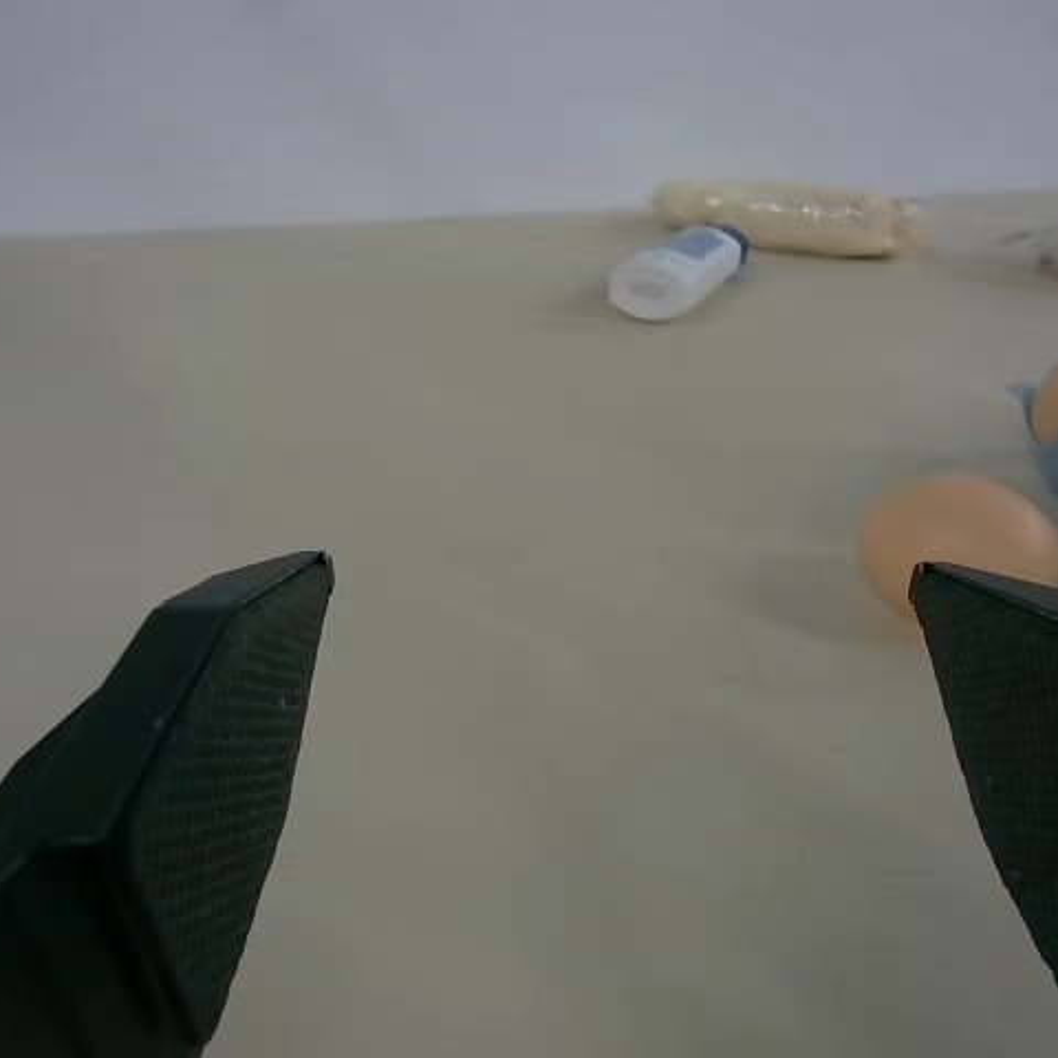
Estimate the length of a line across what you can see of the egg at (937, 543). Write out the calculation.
Real size ≈ 4.8 cm
Edge pixels: (859, 561), (1048, 518)
Size in pixels = √((1048 - 859)² + (561 - 518)²) = 194 px
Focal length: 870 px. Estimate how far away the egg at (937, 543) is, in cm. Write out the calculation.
Distance from the camera = focal length × real size / size in pixels = 870 × 4.8 / 194 = 21.5 cm
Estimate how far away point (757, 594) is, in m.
0.25
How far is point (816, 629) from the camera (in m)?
0.23
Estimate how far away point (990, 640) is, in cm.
8.6
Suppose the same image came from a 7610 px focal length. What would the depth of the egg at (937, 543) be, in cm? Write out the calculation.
Distance from the camera = focal length × real size / size in pixels = 7610 × 4.8 / 194 = 188.3 cm
